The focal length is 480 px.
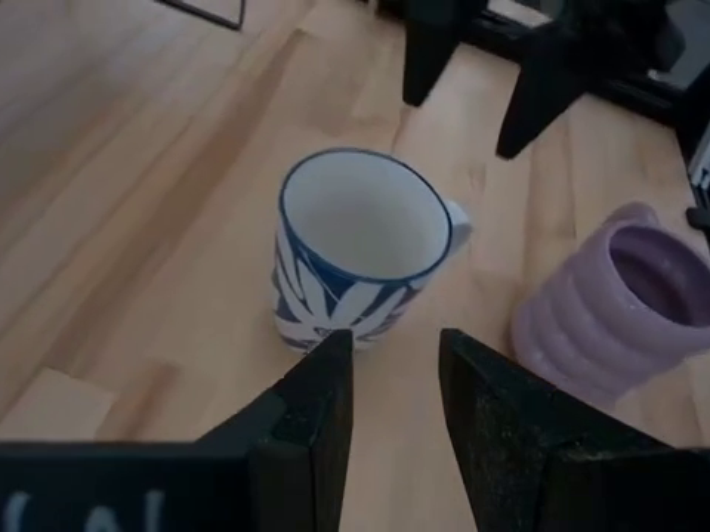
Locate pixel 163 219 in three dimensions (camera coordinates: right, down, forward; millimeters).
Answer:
(-129, -31, 324)

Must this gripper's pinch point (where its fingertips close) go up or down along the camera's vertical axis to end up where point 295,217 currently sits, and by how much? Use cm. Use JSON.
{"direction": "up", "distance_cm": 4.4}

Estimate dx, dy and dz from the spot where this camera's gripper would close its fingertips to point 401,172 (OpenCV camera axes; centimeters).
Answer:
(1.4, -7.0, 14.6)

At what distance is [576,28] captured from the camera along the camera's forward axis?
0.24 metres

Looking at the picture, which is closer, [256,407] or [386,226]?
[256,407]

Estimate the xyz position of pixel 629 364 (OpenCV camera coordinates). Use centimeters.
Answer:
(15.5, 5.6, 26.7)

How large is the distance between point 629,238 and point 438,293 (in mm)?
128

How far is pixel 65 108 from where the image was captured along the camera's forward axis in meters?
0.36

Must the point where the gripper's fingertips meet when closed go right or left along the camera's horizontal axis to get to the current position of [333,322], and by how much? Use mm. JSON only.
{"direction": "left", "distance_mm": 21}

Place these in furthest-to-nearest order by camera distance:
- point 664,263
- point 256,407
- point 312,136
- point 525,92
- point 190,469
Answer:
point 312,136, point 664,263, point 525,92, point 256,407, point 190,469

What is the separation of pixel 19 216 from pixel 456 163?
344 millimetres

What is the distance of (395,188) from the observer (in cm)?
26.0

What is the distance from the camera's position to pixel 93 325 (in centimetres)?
26.9

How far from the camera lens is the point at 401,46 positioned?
0.55 meters

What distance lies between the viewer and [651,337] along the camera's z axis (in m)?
0.25

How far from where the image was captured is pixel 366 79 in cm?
48.9

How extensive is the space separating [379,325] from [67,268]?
0.19 metres

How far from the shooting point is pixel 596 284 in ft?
0.86

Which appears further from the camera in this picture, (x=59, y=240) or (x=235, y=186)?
(x=235, y=186)

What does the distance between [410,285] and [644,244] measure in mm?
172

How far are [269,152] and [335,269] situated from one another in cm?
21.5

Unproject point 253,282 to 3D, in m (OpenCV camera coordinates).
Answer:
(-0.066, 0.011, 0.314)

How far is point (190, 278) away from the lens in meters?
0.30

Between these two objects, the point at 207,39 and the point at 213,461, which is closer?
the point at 213,461

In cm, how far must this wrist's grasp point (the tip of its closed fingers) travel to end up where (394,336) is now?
21.1

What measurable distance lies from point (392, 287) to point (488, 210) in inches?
9.44

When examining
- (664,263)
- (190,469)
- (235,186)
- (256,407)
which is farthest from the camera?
(235,186)
